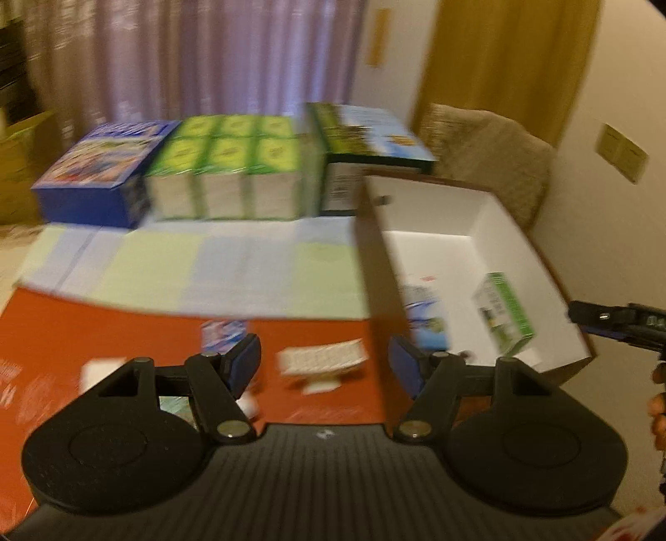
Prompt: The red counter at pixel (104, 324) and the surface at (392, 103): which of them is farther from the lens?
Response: The surface at (392, 103).

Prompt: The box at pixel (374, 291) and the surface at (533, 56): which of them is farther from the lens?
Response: The surface at (533, 56).

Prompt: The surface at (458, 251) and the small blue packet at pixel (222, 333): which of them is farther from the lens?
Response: The surface at (458, 251).

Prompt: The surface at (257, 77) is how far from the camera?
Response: 122.3 cm.

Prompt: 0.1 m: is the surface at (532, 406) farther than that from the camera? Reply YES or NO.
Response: NO.

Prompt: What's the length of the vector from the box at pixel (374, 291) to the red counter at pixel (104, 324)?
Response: 35.7 cm.

